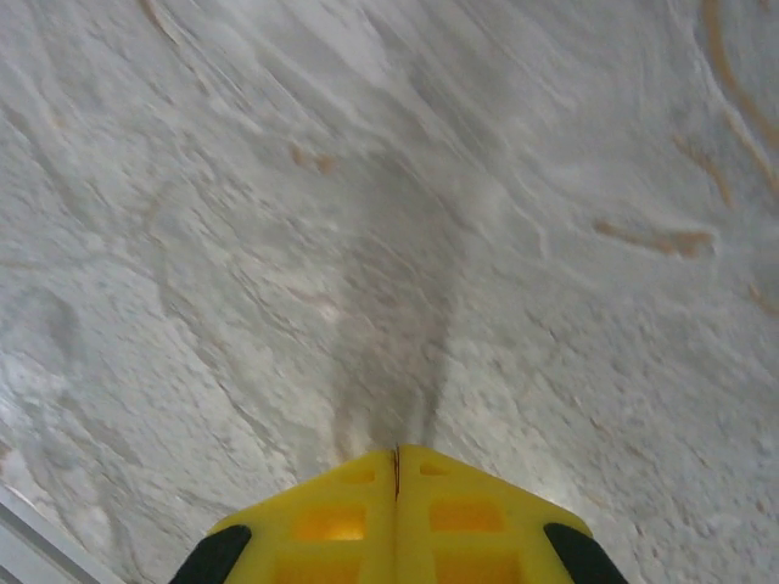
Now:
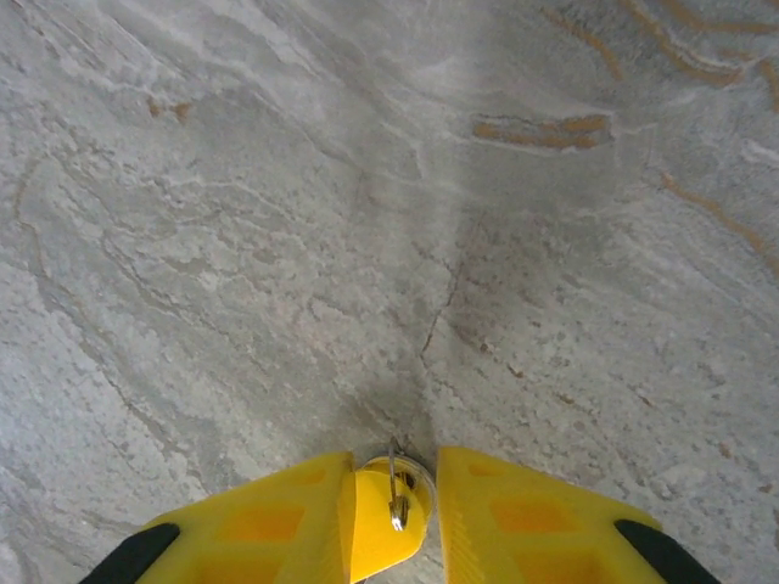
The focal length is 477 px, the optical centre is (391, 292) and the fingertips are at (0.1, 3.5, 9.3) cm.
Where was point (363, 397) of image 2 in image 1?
[459, 428]
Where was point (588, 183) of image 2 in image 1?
[686, 285]
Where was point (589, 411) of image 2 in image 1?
[653, 463]
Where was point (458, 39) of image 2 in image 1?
[594, 149]
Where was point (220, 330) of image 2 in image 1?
[335, 356]
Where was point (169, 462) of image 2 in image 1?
[269, 459]
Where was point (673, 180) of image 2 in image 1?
[759, 295]
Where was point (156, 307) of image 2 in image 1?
[275, 328]
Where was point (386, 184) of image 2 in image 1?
[509, 258]
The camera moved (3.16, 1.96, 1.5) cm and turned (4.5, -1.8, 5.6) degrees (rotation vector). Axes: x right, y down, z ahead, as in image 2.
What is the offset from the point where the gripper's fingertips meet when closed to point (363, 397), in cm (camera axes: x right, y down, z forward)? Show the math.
Match in image 1: (459, 428)
Lens distortion: small
Without the rotation = (459, 428) rotated by (-4.5, 1.8, -5.6) degrees = (492, 462)
Shift in x = 492 - 363 = 129 px
Pixels from centre = 492 - 391 = 101 px
Depth = (focal length · move right - pixels from centre · move ahead) / shift = (477 · 3.16 - 101 · 1.5) / 129 = (1507.32 - 151.5) / 129 = 1355.82 / 129 = 10.5 cm
Right of the camera = (x - centre x) · depth / focal length = (363 - 391) · 10.5 / 477 = -0.6 cm
Down from the camera = (y - centre y) · depth / focal length = (397 - 292) · 10.5 / 477 = 2.3 cm
From the fingertips = (right, down, depth) - fingertips = (-0.6, 2.3, 10.5) - (0.1, 3.5, 9.3) = (-0.7, -1.2, 1.2) cm
Between the fingers? no
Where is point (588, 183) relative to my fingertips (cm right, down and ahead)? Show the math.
Match in image 1: (686, 285)
Lens distortion: small
Without the rotation = (686, 285) rotated by (-4.5, 1.8, -5.6) degrees = (707, 293)
Shift in x = 707 - 588 = 119 px
Pixels from centre = 707 - 391 = 316 px
Depth = (focal length · move right - pixels from centre · move ahead) / shift = (477 · 3.16 - 316 · 1.5) / 119 = (1507.32 - 474) / 119 = 1033.32 / 119 = 8.7 cm
Right of the camera = (x - centre x) · depth / focal length = (588 - 391) · 8.7 / 477 = 3.6 cm
Down from the camera = (y - centre y) · depth / focal length = (183 - 292) · 8.7 / 477 = -2.0 cm
From the fingertips = (right, down, depth) - fingertips = (3.6, -2.0, 8.7) - (0.1, 3.5, 9.3) = (3.5, -5.5, -0.6) cm
Between the fingers? no
